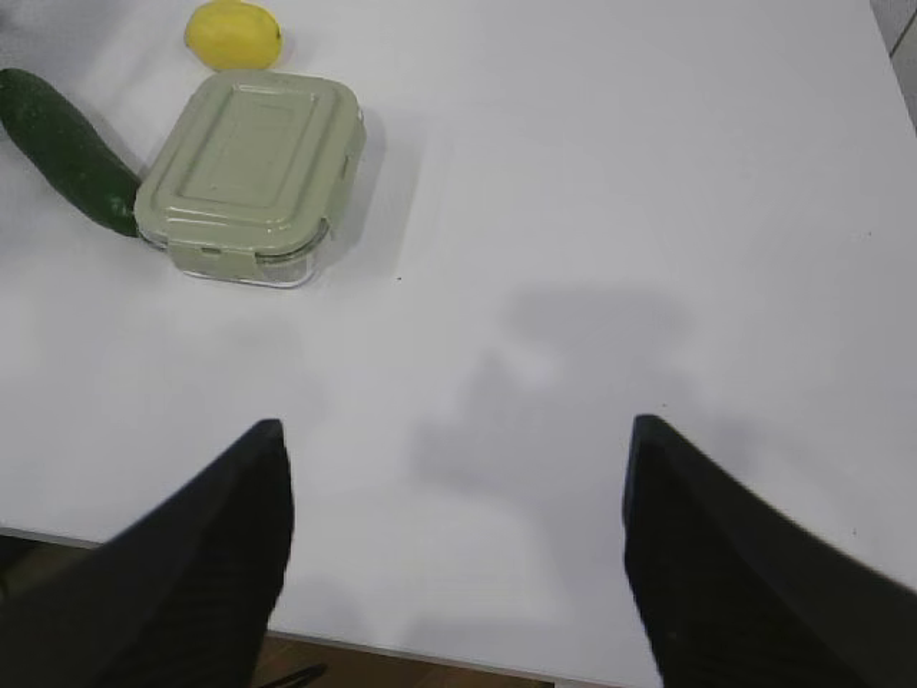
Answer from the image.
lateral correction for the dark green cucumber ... Left
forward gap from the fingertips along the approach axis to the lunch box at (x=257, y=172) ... 28.1 centimeters
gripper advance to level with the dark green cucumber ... 31.9 centimeters
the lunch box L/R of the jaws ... Left
